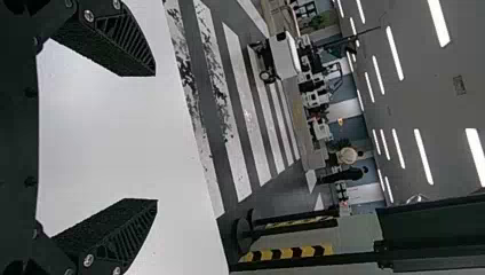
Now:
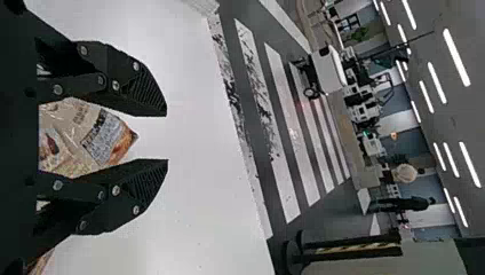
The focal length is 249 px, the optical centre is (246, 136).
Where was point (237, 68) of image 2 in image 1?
[194, 47]
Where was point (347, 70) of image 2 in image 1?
[302, 57]
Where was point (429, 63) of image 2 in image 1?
[373, 56]
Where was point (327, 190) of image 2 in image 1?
[278, 171]
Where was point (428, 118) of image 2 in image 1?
[370, 107]
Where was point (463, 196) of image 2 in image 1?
[392, 176]
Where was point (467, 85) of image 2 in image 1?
[401, 79]
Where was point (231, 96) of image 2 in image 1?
[186, 76]
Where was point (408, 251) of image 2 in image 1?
[343, 222]
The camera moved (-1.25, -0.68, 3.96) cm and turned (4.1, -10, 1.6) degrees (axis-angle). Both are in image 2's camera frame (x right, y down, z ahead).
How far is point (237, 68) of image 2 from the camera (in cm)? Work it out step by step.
Same point in image 1: (194, 47)
Lens distortion: small
Corrected for the turn = (194, 47) rotated by (-4.1, 10, -1.6) degrees = (237, 69)
Parallax in y = 69 - 68 = 1 px, too small to triangulate
Estimated depth ~ 245.8 cm
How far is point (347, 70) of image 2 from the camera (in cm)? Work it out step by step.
Same point in image 1: (302, 57)
Lens distortion: small
Corrected for the turn = (302, 57) rotated by (-4.1, 10, -1.6) degrees = (346, 70)
Parallax in x = 346 - 347 = -1 px, too small to triangulate
Estimated depth ~ 835.1 cm
